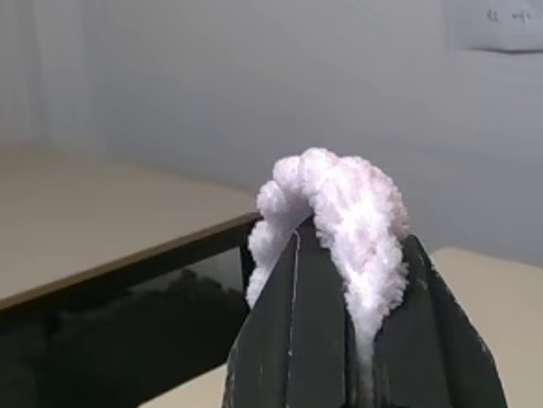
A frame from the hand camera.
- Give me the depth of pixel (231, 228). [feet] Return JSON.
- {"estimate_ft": 4.1}
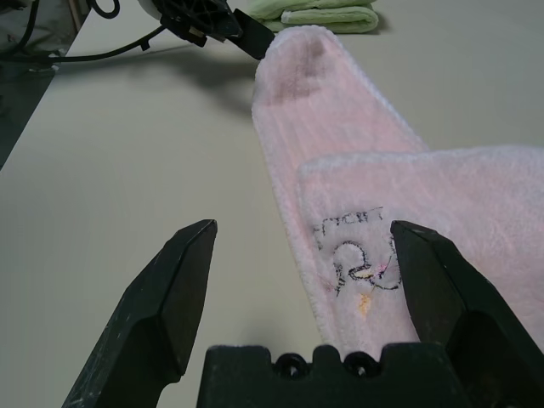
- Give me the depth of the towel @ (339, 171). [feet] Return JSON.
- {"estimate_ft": 0.7}
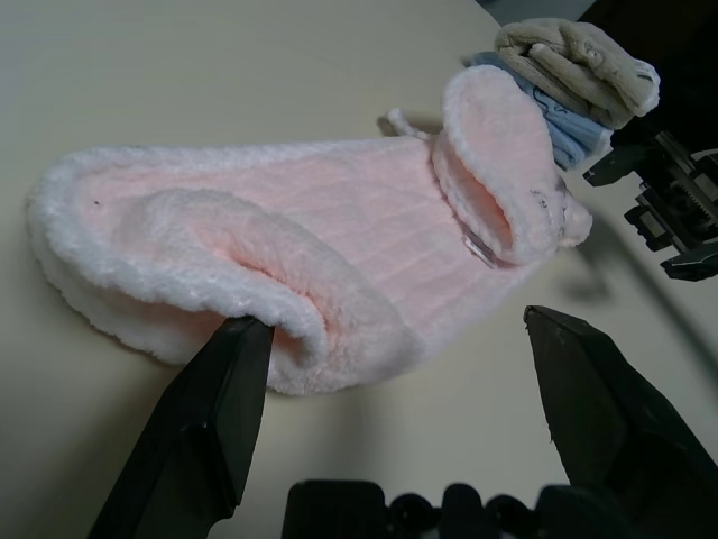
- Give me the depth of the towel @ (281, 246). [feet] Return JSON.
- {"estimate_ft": 0.4}
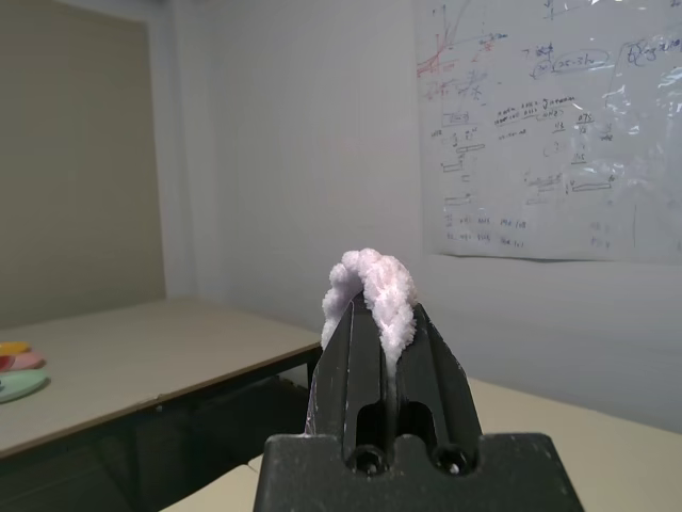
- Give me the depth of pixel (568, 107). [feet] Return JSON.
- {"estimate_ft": 3.6}
